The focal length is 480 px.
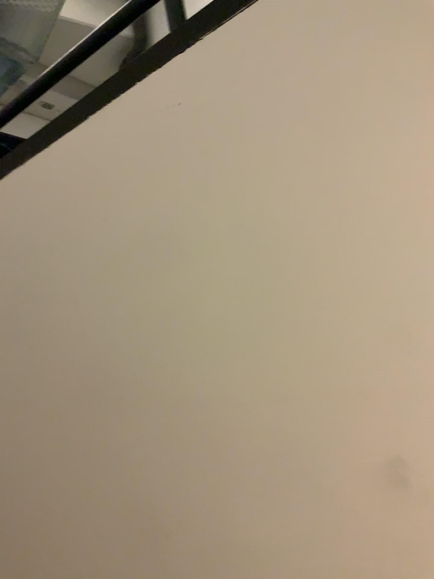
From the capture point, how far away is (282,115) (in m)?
0.67

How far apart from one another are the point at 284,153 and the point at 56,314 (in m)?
0.53

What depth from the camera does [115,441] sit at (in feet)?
2.63

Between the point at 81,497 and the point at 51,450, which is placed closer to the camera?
the point at 81,497

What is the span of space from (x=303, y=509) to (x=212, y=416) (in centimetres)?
17

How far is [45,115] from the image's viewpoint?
46.1 inches

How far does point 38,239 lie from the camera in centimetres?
99

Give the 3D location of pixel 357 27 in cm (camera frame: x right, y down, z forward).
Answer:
(18, -33, 62)

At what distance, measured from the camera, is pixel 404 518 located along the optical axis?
0.53 metres

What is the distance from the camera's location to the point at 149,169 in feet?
2.67

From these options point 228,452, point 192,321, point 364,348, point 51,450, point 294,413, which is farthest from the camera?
point 51,450

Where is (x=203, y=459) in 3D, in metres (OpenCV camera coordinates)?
(-0.02, 0.25, 0.70)

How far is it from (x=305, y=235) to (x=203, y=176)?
0.20m

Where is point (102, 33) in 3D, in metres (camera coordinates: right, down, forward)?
(-0.23, -0.51, 0.98)

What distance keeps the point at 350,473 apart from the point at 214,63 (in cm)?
62

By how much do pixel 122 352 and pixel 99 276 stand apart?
146 mm

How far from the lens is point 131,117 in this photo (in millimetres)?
856

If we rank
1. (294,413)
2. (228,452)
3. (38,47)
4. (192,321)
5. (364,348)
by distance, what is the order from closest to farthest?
(364,348)
(294,413)
(228,452)
(192,321)
(38,47)

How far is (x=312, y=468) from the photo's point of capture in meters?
0.60

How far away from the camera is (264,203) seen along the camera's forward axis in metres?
0.67

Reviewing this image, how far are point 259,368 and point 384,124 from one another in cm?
35

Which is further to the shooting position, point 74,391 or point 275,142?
point 74,391
